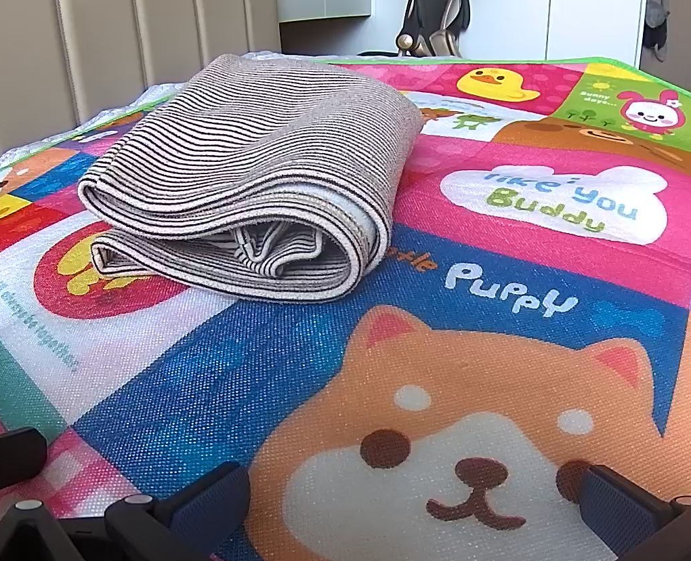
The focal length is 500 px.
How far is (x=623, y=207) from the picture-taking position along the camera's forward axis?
0.286m

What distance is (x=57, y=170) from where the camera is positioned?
0.472 metres

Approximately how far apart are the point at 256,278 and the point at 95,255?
0.099 meters

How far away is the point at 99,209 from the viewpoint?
0.755 ft

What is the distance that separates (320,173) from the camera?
0.702 feet

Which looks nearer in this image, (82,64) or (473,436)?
(473,436)

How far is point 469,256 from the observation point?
0.826 ft

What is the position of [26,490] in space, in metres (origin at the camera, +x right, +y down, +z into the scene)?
(-0.117, 0.069, 0.144)

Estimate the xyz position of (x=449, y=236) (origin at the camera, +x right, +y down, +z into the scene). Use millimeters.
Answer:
(56, -25, 270)

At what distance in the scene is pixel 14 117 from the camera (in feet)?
2.115

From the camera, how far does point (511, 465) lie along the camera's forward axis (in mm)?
145

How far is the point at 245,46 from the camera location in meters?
1.159

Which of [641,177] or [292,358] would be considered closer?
[292,358]

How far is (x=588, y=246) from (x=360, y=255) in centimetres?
13.2

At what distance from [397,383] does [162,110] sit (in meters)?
0.205

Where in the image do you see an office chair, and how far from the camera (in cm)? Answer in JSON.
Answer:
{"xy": [442, 0], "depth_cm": 164.2}

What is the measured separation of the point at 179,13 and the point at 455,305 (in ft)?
3.338

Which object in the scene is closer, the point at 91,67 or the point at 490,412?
the point at 490,412
